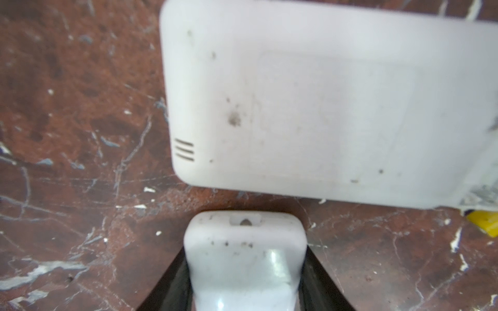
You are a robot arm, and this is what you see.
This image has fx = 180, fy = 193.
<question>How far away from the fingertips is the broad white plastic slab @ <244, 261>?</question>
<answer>2.0 centimetres</answer>
